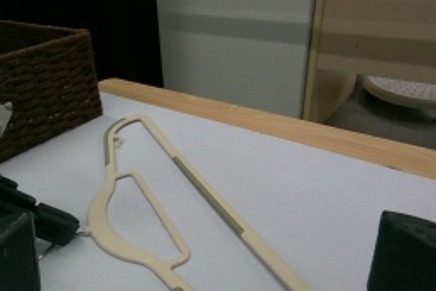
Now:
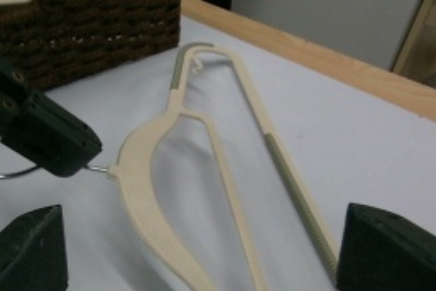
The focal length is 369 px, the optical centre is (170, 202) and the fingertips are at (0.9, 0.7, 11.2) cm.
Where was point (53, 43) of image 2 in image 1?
[11, 125]
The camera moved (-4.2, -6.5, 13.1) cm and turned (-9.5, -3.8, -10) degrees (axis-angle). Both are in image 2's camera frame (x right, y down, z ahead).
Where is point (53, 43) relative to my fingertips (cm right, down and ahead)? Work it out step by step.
Match in image 1: (11, 125)
Lens distortion: small
With the camera's turn undone = (11, 125) rotated by (9.5, 3.8, 10) degrees = (53, 36)
Parallax in y = 36 − 43 = -7 px, too small to triangulate
Depth ≈ 30.9 cm
Right of the camera ≈ -9.9 cm
Down from the camera ≈ -13.5 cm
Offset = (right, down, depth) − fingertips = (-9.9, -13.5, 30.9) − (0.9, 0.7, 11.2) = (-10.8, -14.2, 19.7) cm
If I closed now, would that point be between the fingertips? no
